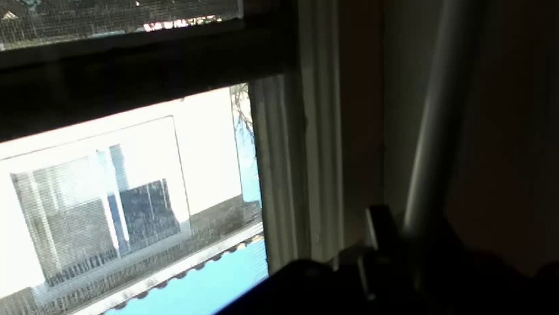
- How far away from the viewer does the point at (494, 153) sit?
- About 29.1 centimetres.
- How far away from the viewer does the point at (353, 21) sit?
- About 26.4 centimetres.
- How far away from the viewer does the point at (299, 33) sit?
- About 27.0 centimetres.
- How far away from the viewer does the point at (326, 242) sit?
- About 30.5 centimetres.
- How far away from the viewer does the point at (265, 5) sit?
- About 28.7 centimetres.
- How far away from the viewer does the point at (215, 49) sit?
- About 24.8 centimetres.
